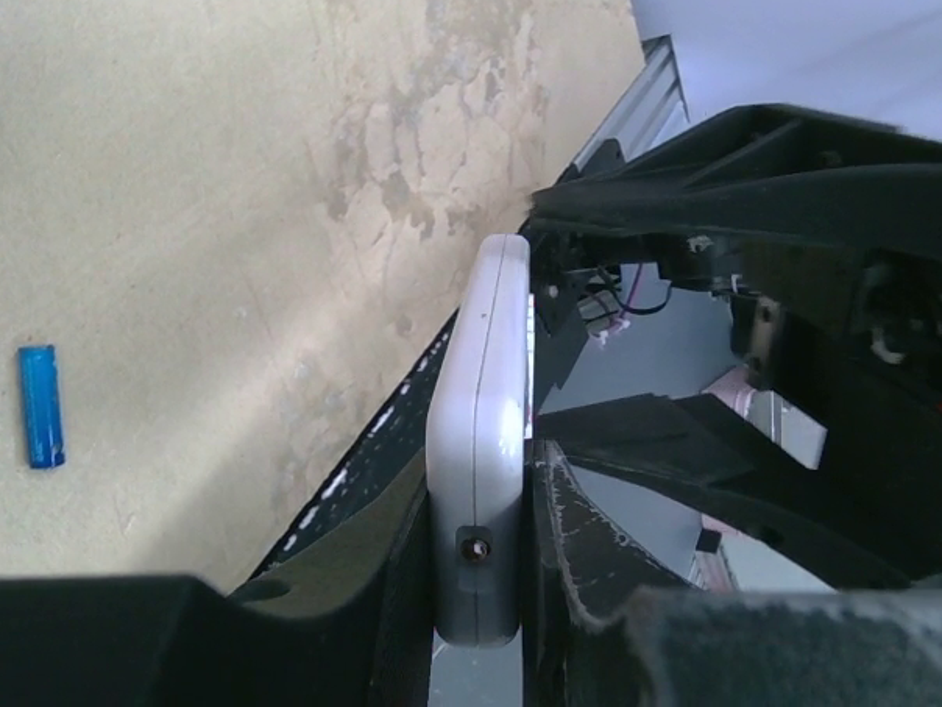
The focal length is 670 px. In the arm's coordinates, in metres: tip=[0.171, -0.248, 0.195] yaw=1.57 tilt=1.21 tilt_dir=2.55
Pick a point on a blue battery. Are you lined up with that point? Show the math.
Blue battery: at (38, 367)
Spot straight below the gripper: (95, 414)
Offset right in the image ≈ -0.023 m
Offset up in the image ≈ 0.018 m
Image right, in the arm's axes = (cos(yaw), sin(yaw)) = (cos(1.57), sin(1.57)) = (0.001, 1.000)
Image up, in the arm's axes = (-sin(yaw), cos(yaw)) = (-1.000, 0.001)
Move = offset right * image right + offset up * image up = -0.023 * (0.001, 1.000) + 0.018 * (-1.000, 0.001) = (-0.018, -0.023) m
New position = tip + move = (0.171, -0.248) + (-0.018, -0.023) = (0.153, -0.271) m
Distance to move = sqrt((-0.018)^2 + (-0.023)^2) = 0.029 m
Lined up (within 0.02 m)? 0.029 >= 0.02, so no
